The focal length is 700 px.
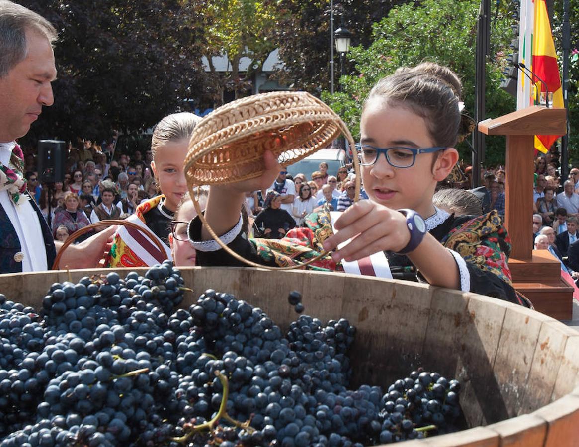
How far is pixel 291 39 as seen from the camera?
88.5 ft

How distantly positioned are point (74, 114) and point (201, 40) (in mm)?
5773

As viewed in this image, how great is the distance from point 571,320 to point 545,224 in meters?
5.99

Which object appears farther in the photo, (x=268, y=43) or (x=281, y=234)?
(x=268, y=43)

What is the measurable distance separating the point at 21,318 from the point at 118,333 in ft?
0.93

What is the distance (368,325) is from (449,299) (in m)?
0.22

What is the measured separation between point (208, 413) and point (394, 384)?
0.41m

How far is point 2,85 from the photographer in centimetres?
272

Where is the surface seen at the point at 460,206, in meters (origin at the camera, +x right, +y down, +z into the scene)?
(0.68, -0.07, 2.78)

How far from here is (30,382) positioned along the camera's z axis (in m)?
1.26

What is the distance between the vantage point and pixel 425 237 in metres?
1.64

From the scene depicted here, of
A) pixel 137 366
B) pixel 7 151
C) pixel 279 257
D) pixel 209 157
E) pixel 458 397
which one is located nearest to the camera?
pixel 137 366

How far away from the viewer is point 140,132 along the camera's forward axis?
19.3 metres

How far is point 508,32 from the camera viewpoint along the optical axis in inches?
623

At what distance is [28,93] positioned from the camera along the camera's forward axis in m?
2.79

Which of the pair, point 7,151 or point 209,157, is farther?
point 7,151

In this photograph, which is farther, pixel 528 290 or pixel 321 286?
pixel 528 290

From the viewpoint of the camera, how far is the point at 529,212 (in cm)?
632

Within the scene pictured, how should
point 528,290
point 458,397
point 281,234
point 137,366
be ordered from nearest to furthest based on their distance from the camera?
point 137,366
point 458,397
point 528,290
point 281,234

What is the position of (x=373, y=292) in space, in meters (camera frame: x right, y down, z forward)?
(0.20, 0.17, 1.69)

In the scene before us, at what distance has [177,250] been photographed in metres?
2.52

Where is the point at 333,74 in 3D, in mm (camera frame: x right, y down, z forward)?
(1542, -5207, 24562)

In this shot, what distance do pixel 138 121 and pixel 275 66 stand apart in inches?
565
